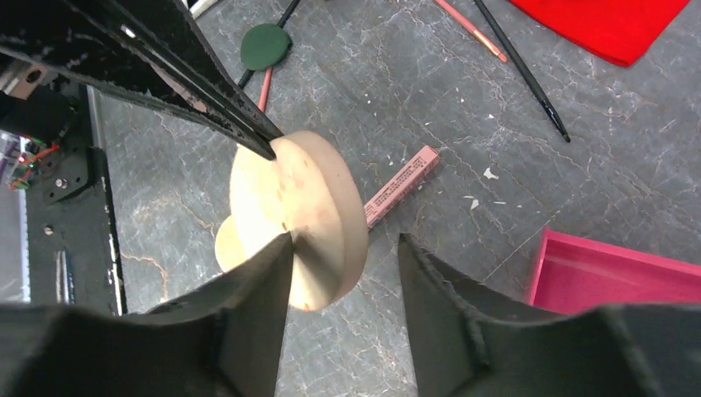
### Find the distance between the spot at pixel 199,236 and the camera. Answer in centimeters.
Looks like 33.5 cm.

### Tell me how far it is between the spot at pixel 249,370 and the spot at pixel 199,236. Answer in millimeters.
About 279 mm apart.

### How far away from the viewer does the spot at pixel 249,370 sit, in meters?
0.081 m, roughly.

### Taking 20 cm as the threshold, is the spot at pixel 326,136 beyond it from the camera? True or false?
true

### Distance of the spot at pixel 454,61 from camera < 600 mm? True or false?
true

